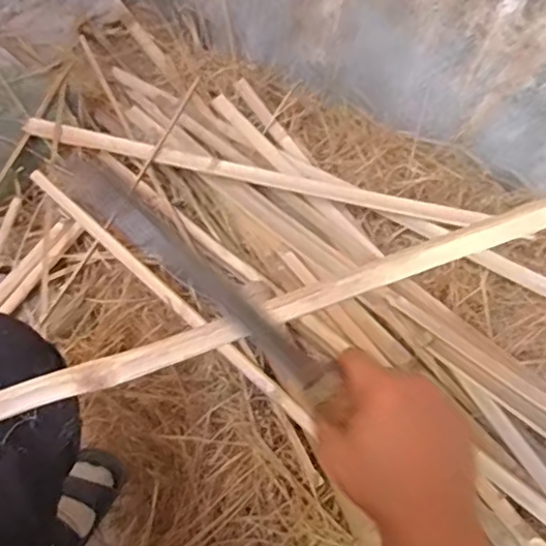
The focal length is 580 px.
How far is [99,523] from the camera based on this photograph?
755mm

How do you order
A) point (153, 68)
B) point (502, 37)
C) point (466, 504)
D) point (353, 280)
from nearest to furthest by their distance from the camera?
point (466, 504) < point (353, 280) < point (502, 37) < point (153, 68)

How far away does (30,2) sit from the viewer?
1.216 meters

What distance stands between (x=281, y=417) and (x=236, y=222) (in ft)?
1.084

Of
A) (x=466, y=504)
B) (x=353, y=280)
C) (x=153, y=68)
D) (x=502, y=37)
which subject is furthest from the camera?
(x=153, y=68)

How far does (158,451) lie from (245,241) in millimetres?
342

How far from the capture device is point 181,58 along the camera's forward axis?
1.157 meters

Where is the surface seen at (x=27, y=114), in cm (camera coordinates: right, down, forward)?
(-41.7, -26.4, 97.7)

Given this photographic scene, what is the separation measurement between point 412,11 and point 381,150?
0.192m

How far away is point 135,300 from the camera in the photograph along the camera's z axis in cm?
84.0

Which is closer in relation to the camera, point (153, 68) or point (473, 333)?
point (473, 333)

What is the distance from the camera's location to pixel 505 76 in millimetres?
774

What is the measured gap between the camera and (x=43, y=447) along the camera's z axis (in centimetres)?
45.5

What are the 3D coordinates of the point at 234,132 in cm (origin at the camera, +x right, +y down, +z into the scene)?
(-7.1, -23.9, 102.5)

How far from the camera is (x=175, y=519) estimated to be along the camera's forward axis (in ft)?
2.271

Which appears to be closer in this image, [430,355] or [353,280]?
[353,280]

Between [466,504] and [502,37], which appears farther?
[502,37]

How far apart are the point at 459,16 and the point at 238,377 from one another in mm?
540

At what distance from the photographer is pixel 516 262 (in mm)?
785

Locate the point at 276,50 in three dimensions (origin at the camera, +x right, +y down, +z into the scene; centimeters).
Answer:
(0.2, -39.0, 106.4)

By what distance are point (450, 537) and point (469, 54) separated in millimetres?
662

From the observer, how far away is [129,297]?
84.1 centimetres

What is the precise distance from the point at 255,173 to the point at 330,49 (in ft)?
0.825
